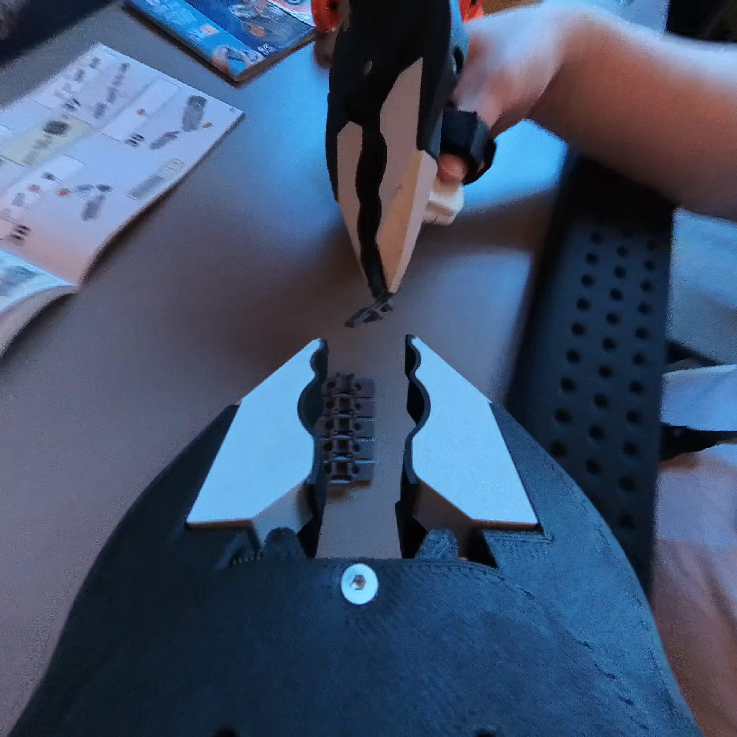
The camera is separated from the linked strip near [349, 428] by 7.1 inches.
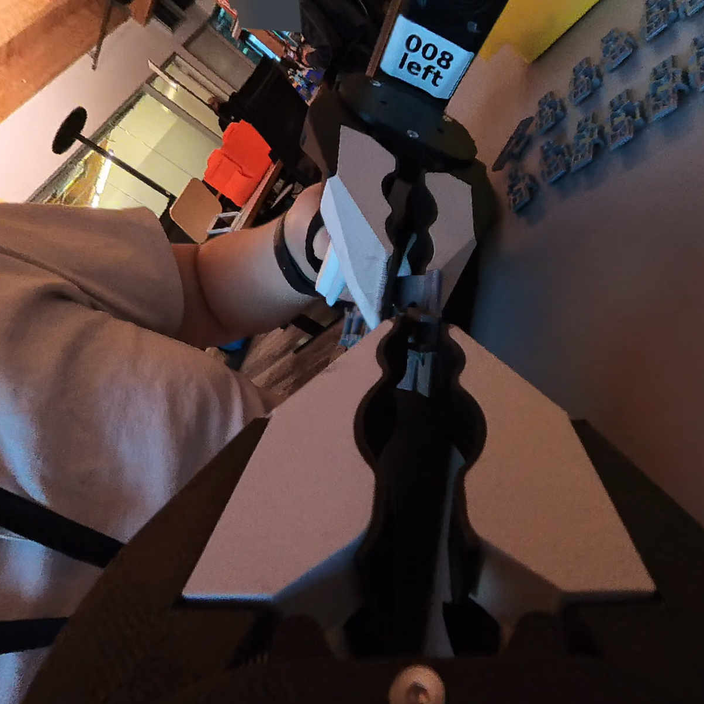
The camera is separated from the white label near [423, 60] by 9.2 inches.
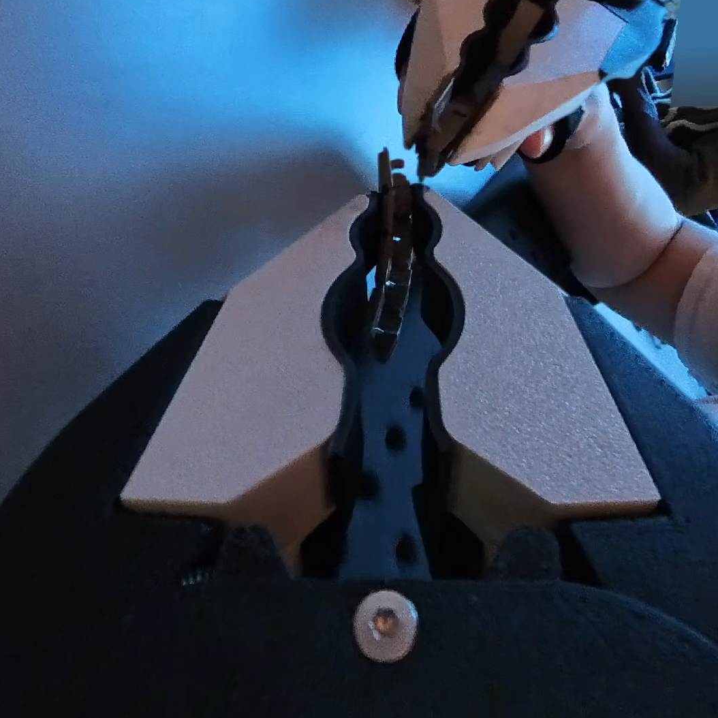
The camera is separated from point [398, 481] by 7.2 inches.
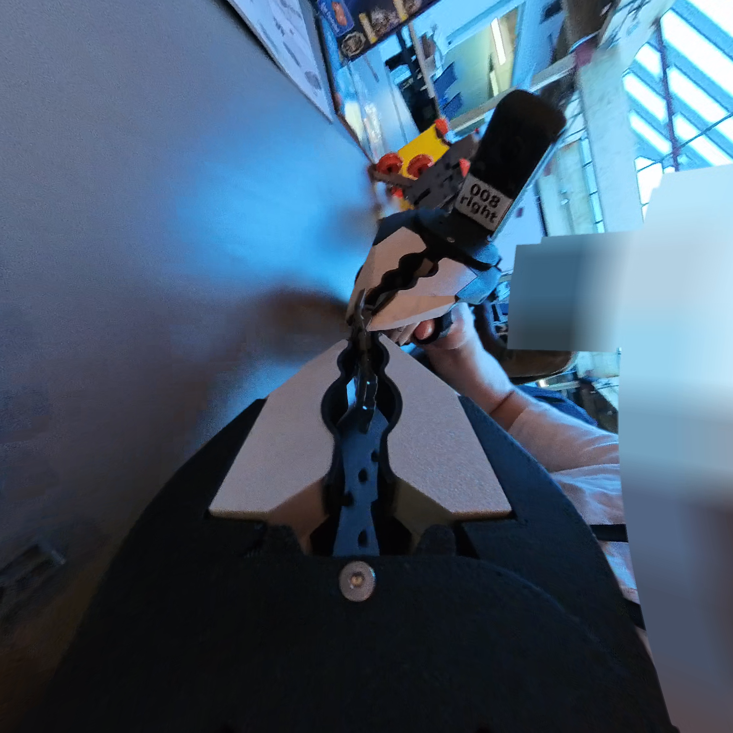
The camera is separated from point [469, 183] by 9.1 inches.
